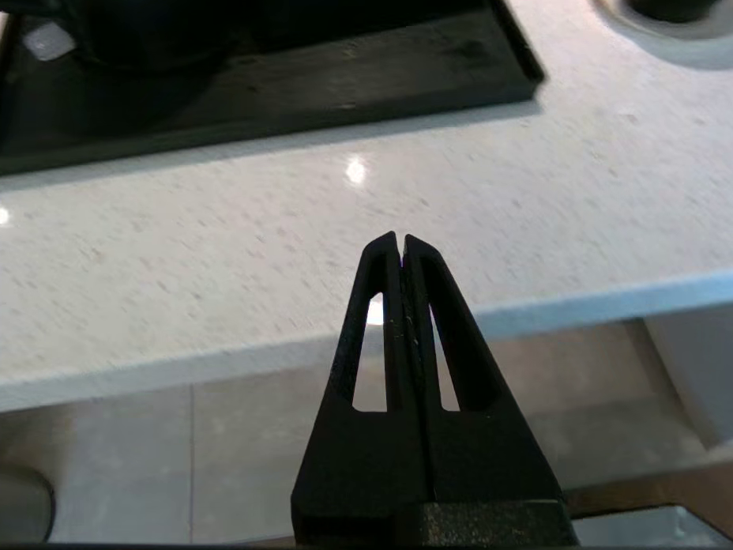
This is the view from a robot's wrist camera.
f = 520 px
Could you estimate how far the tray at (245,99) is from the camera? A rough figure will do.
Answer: Around 0.34 m.
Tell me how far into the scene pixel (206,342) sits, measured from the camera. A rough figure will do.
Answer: Its depth is about 0.26 m.
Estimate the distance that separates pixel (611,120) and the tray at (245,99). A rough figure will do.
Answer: About 0.23 m apart.
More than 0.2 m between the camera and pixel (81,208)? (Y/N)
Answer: Y
